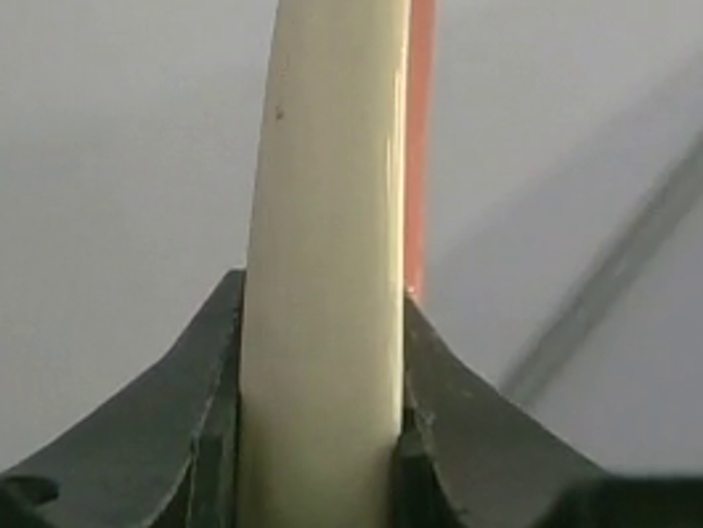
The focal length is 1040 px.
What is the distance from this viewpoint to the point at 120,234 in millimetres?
656

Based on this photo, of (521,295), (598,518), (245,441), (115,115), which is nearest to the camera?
(598,518)

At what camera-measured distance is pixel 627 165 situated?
3.105ft

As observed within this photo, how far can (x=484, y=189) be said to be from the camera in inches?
33.44

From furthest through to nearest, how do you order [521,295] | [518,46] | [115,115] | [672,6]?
[521,295], [672,6], [518,46], [115,115]

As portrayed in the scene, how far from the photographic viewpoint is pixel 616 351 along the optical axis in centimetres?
105.5

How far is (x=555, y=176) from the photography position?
2.926 ft

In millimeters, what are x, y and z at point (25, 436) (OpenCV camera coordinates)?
(-226, 118, 726)

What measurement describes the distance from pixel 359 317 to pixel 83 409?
0.680 meters

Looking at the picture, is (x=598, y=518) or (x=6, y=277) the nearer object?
(x=598, y=518)

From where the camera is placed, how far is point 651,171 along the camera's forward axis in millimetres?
978

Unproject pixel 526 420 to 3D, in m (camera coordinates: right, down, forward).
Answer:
(0.015, 0.013, 0.091)

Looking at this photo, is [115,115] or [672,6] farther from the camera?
[672,6]

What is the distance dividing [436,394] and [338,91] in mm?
30

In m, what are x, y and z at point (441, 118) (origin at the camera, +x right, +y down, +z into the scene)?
(0.067, -0.109, 0.763)

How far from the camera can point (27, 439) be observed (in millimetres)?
730

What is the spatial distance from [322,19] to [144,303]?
622mm

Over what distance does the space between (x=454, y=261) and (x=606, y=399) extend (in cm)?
27.3

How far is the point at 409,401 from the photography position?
3.72 inches

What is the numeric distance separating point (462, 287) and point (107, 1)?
0.467 meters

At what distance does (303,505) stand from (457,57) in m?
0.669

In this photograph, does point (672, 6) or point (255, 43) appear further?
point (672, 6)

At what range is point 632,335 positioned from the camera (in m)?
1.047
